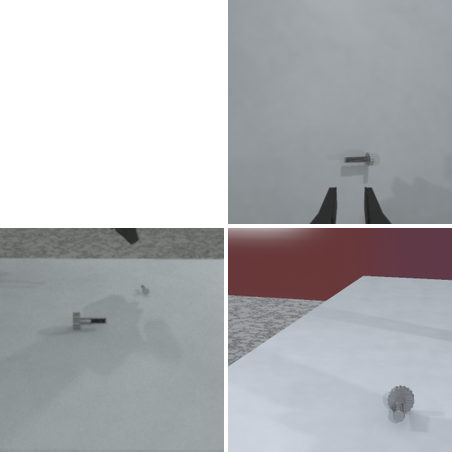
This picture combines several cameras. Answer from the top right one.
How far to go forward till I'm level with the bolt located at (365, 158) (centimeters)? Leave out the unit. 8.9
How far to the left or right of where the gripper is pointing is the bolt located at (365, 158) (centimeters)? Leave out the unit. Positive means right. 1.6
